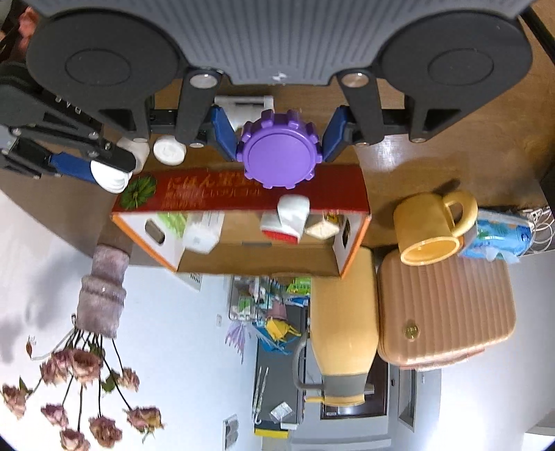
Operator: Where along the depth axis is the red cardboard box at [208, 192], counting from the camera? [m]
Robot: around 0.294m
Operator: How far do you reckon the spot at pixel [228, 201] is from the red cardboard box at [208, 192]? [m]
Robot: around 0.031m
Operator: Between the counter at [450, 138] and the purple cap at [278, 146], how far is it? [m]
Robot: around 0.236m
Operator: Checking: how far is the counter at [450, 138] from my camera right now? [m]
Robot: around 0.246m
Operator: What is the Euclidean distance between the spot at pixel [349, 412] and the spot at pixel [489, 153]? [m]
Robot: around 4.784m
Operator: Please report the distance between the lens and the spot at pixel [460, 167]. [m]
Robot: around 0.284m
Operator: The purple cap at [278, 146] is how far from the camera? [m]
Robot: around 0.139m
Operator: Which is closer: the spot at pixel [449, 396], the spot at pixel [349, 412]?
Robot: the spot at pixel [449, 396]
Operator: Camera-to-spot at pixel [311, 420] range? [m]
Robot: around 3.461m
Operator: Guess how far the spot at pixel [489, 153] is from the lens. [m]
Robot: around 0.251m
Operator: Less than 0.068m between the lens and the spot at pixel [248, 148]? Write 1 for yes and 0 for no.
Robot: 0
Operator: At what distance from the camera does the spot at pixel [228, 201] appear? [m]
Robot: around 0.283m
